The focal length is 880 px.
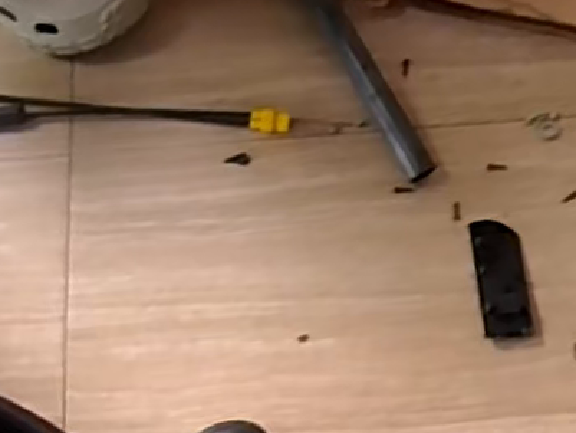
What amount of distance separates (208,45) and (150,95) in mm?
71

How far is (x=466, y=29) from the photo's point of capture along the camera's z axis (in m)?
0.786

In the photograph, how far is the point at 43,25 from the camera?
784mm

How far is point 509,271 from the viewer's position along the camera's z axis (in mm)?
711

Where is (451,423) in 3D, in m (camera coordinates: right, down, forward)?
(0.126, 0.158, 0.684)

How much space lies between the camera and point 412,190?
752mm

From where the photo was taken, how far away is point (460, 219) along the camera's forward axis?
0.741 metres

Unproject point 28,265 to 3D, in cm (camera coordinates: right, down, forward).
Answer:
(-22.7, 4.2, 76.7)

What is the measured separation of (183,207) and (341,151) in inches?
5.77

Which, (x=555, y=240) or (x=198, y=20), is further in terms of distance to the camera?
(x=198, y=20)

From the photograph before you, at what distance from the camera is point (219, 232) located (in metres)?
0.759

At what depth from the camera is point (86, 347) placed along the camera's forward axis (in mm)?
732

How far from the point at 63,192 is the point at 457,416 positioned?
1.264 feet

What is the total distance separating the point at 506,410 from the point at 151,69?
427mm

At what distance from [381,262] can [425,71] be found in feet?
0.592

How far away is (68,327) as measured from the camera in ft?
2.426

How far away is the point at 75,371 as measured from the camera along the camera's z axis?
0.722 metres

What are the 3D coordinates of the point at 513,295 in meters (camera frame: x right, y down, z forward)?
(0.177, 0.062, 0.696)

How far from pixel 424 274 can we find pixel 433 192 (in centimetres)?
7.4
